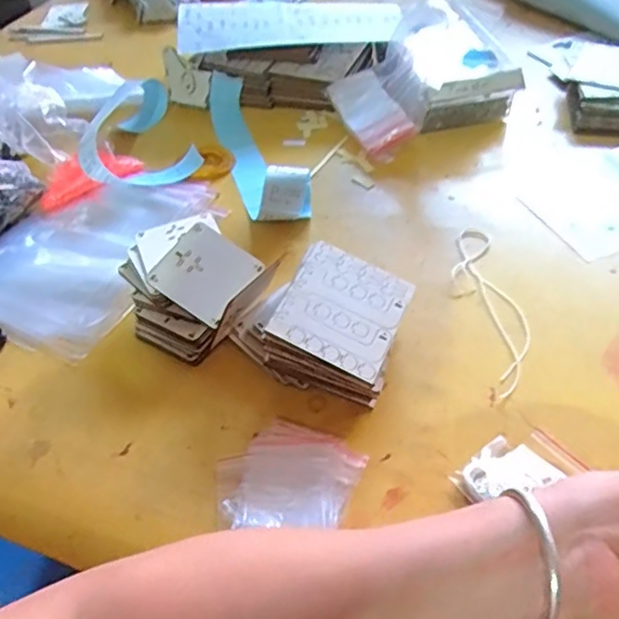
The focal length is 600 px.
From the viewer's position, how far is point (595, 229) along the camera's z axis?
59.8 centimetres

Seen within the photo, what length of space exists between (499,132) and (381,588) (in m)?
0.623

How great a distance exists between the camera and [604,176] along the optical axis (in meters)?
0.667

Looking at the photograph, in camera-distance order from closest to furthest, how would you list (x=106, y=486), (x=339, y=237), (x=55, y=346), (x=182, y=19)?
(x=106, y=486) < (x=55, y=346) < (x=339, y=237) < (x=182, y=19)

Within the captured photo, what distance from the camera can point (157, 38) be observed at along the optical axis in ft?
3.320

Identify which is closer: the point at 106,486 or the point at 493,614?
the point at 493,614

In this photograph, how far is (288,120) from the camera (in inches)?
30.40

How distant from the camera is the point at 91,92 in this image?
81.5 cm

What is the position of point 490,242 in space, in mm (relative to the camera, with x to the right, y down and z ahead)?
(180, -67, 597)

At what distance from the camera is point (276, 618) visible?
26.4 cm

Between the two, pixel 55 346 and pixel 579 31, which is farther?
pixel 579 31

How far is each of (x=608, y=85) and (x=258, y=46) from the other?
0.432m

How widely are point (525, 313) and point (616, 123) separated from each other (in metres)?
0.333

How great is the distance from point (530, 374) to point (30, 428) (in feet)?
1.339

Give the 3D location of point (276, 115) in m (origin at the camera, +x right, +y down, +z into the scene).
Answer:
(-0.043, -0.253, 0.781)

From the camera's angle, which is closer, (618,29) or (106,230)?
(106,230)

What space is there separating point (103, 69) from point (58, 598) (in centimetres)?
80.1

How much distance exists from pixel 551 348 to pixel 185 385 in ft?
1.013

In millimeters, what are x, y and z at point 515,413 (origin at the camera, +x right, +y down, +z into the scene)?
(158, 80, 460)

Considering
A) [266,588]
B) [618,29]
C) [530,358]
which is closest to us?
[266,588]

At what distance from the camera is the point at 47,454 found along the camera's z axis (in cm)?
46.6

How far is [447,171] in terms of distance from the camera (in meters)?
0.697

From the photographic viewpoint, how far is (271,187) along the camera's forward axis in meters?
0.596
